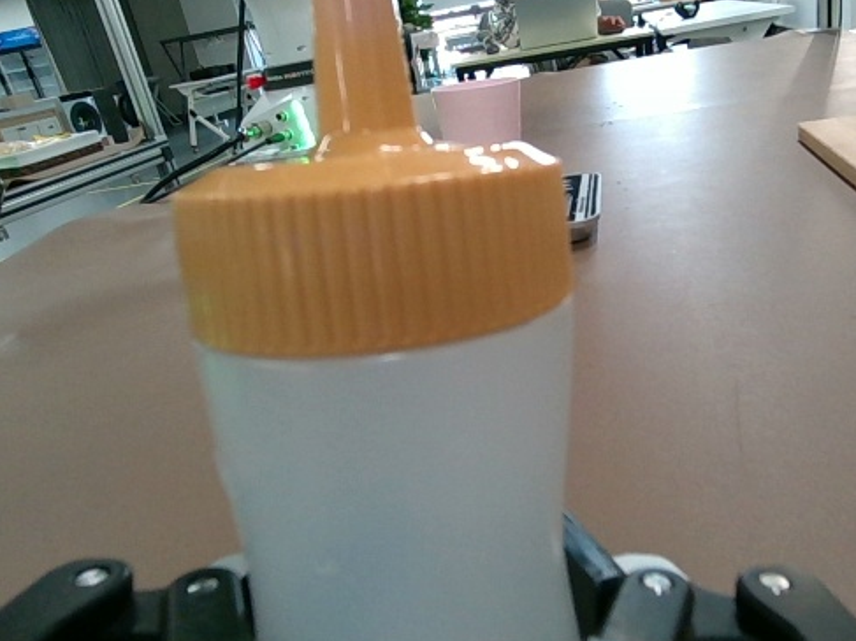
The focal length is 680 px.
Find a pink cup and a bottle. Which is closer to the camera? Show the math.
Pink cup: pixel (478, 111), depth ~ 54.3 cm
Bottle: pixel (377, 281), depth ~ 7.2 cm
Compare the depths: 7.2 < 54.3
Closer to the camera: bottle
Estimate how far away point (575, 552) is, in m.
0.120
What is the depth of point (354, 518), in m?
0.078
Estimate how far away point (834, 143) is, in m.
0.609
